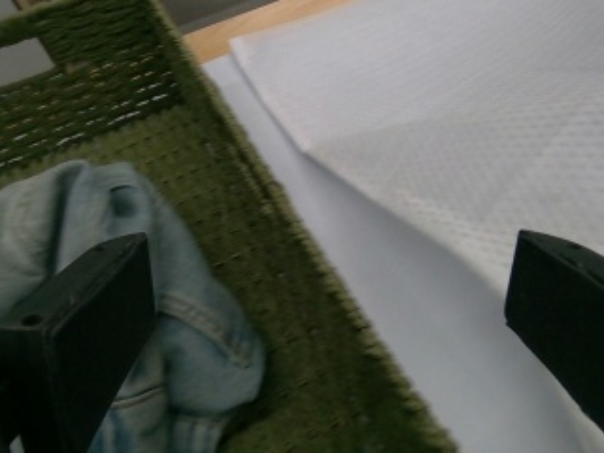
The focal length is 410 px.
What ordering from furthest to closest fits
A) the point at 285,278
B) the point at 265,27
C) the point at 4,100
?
the point at 265,27 → the point at 4,100 → the point at 285,278

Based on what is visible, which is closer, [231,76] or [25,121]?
[25,121]

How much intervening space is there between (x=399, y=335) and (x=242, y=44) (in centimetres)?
32.5

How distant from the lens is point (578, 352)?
0.077m

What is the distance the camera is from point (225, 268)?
289 millimetres

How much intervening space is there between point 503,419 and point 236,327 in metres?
0.160

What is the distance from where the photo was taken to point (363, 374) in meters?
0.171

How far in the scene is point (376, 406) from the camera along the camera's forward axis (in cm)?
17.3

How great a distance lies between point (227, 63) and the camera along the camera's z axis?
0.422 metres

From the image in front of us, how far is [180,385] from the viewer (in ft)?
0.696

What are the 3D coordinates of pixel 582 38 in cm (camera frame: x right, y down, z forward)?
(27.3, -18.4, 40.7)

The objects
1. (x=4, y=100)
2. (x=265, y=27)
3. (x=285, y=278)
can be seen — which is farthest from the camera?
(x=265, y=27)

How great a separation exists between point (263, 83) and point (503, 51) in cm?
23.5

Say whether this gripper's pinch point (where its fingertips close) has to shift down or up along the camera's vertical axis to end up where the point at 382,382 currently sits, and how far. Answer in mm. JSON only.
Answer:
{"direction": "down", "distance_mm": 47}

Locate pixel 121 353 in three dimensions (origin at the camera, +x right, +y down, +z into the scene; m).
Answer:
(-0.034, 0.024, 0.077)

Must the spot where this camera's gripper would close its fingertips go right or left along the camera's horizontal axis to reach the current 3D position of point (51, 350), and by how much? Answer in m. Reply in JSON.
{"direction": "left", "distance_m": 0.040}

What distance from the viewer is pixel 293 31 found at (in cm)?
43.3

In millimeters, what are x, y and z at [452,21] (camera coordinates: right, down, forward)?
(157, -215, 433)

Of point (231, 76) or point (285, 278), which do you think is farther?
point (231, 76)

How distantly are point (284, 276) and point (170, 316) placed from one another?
74 millimetres

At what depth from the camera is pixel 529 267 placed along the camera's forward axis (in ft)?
0.290

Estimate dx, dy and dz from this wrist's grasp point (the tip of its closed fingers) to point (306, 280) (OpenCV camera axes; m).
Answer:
(-0.003, 0.018, 0.079)

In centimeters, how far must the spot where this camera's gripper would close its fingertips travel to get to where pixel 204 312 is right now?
12.8

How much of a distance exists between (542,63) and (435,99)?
114mm

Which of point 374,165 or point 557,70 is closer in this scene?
point 374,165

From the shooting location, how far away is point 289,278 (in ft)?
0.785

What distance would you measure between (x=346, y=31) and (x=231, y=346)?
1.162 ft
